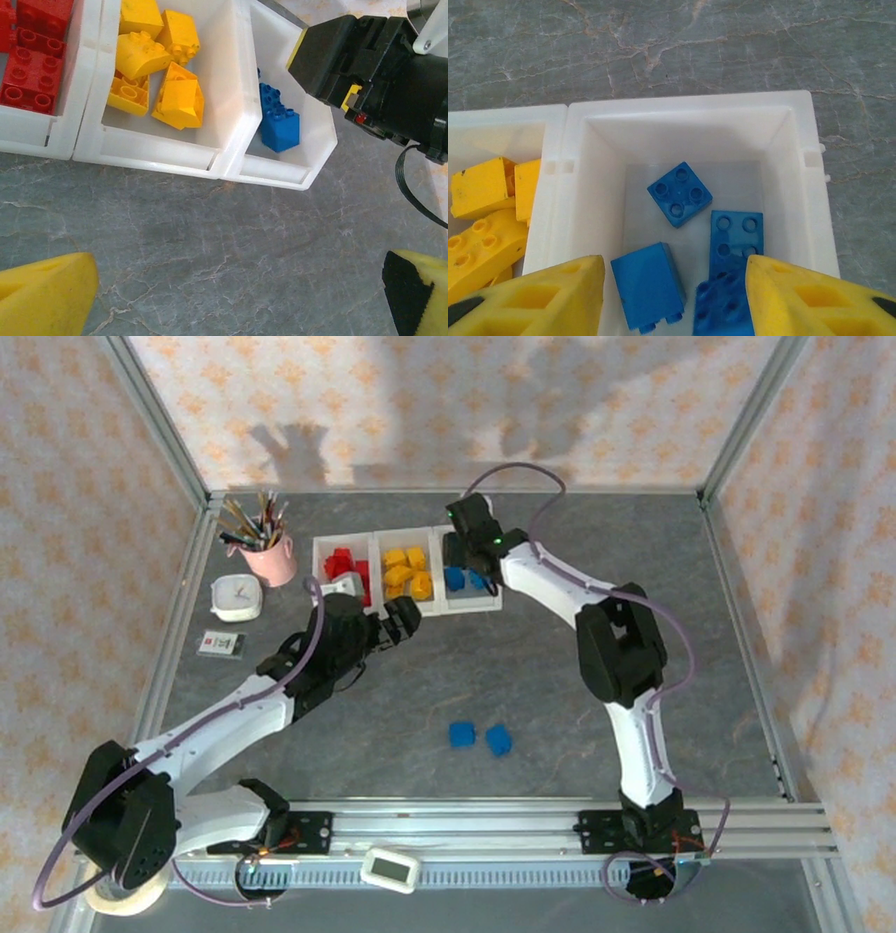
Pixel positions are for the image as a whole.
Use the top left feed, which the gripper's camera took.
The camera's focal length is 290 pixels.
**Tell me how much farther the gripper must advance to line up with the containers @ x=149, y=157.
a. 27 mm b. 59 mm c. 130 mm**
c

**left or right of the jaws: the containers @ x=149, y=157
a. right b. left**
b

